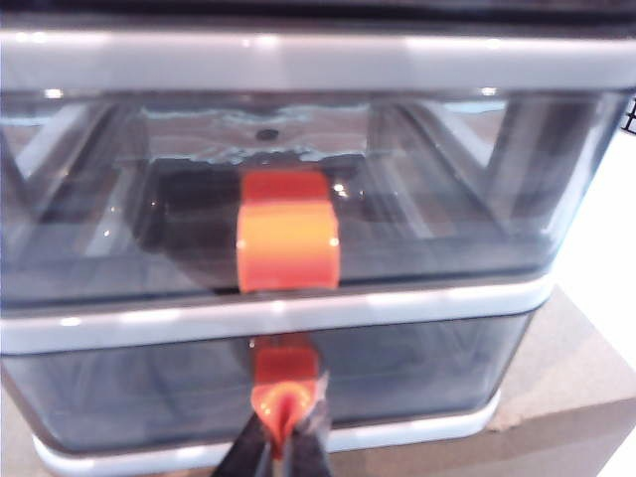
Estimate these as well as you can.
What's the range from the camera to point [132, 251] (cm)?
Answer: About 8.7 centimetres
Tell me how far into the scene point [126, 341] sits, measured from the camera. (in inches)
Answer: About 3.8 inches
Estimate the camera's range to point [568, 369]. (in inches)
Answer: About 6.1 inches
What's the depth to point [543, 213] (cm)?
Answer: About 9.9 centimetres
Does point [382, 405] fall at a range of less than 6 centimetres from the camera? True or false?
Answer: False
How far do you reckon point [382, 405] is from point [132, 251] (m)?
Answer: About 0.080 metres
